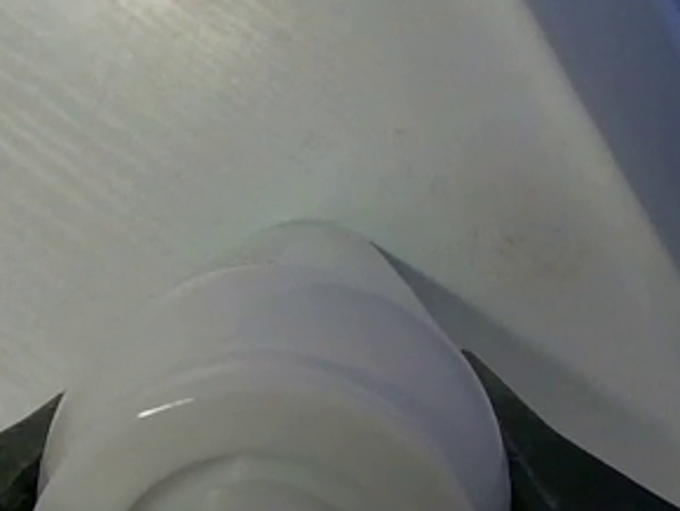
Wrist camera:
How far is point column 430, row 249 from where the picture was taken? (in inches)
7.8 in
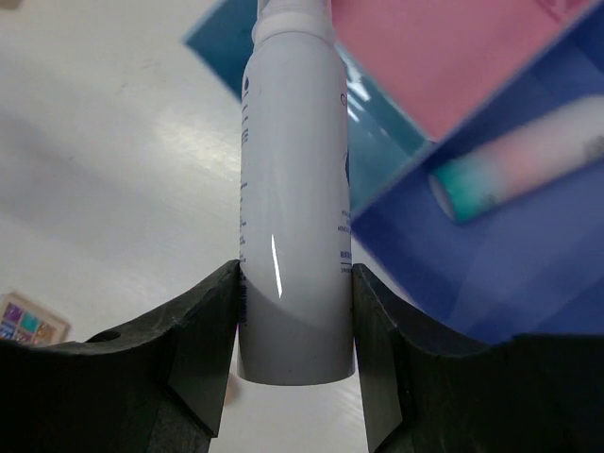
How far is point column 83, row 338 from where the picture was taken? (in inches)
13.7 in
